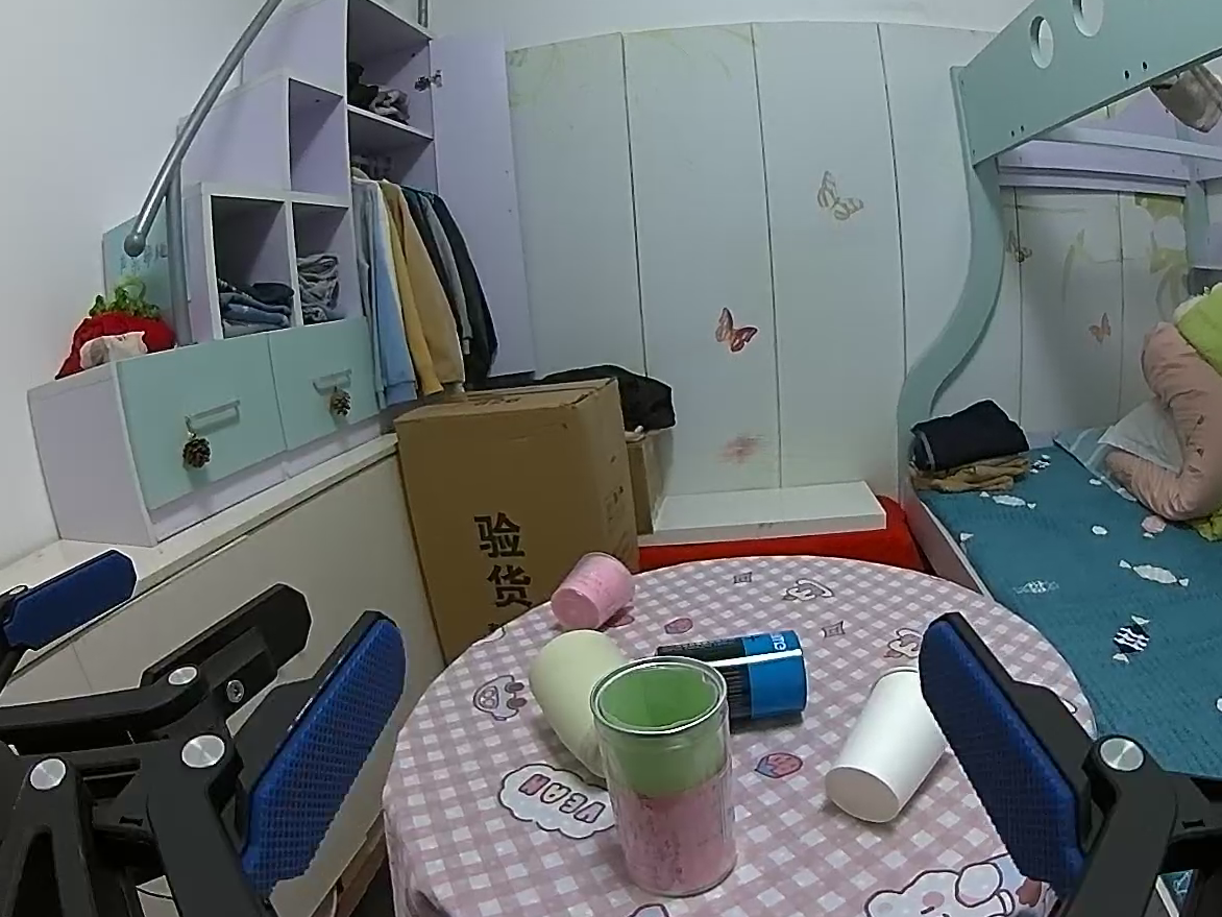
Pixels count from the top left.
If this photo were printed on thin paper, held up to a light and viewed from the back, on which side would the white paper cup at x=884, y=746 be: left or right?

left

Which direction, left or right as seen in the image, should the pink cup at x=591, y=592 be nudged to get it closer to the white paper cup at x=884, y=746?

right

